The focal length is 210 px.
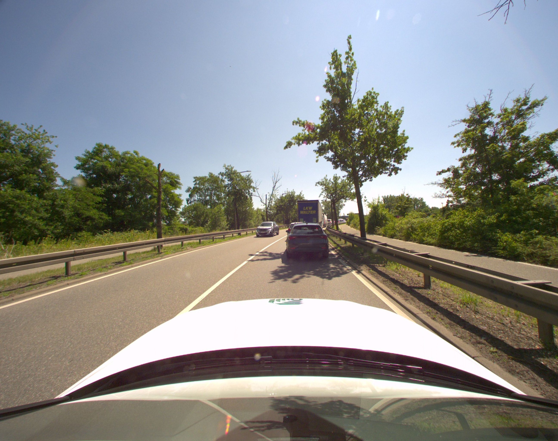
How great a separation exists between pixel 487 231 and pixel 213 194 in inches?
1877

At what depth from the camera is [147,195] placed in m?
26.5

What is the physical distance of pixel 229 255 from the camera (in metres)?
9.44

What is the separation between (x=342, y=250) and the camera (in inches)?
375

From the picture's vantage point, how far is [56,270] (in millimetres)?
6658

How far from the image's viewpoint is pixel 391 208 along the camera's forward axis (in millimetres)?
24765

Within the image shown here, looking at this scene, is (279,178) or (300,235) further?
(279,178)

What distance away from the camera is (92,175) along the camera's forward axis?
26551 millimetres

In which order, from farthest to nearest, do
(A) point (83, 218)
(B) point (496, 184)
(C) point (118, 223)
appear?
1. (C) point (118, 223)
2. (A) point (83, 218)
3. (B) point (496, 184)

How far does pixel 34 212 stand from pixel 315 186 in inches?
877

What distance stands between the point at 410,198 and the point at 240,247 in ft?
67.9

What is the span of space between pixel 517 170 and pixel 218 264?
36.5 ft

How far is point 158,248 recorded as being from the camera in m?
11.1

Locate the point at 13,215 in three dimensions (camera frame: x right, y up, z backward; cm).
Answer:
(-1782, 27, -1380)

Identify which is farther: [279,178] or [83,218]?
[279,178]

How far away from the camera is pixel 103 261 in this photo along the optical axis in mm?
8001

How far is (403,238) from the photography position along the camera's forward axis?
41.7ft

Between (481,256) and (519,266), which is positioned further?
(481,256)

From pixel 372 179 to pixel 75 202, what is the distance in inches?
1085

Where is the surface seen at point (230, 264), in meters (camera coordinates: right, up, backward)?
(-1.86, -1.59, -7.42)

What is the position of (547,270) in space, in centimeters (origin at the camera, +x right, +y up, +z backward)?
(604, -115, -476)

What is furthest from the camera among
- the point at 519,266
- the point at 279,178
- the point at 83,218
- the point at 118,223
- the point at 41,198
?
the point at 279,178

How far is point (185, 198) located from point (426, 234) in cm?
4737
